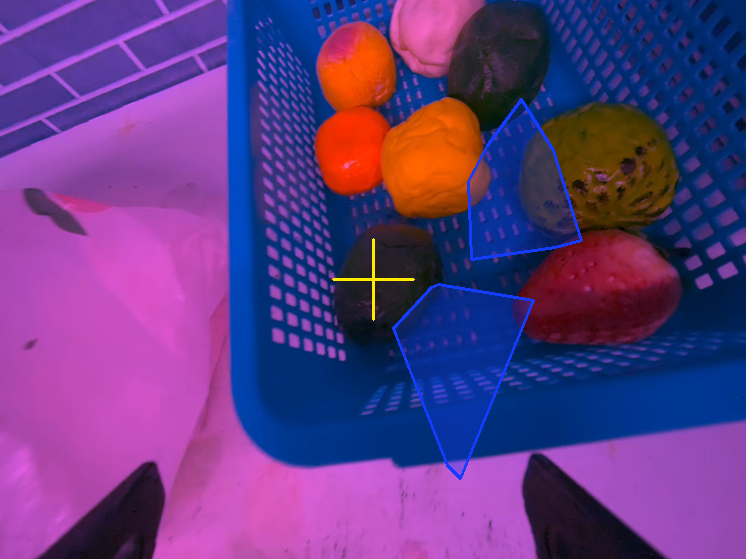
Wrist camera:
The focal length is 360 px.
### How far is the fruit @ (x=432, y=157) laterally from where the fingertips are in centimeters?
6.0 cm right.

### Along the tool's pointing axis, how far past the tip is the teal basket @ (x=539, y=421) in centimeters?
Approx. 2.5 cm.

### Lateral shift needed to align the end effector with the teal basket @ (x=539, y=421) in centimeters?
6.9 cm right.

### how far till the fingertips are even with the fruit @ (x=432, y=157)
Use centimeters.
Approx. 15.7 cm.

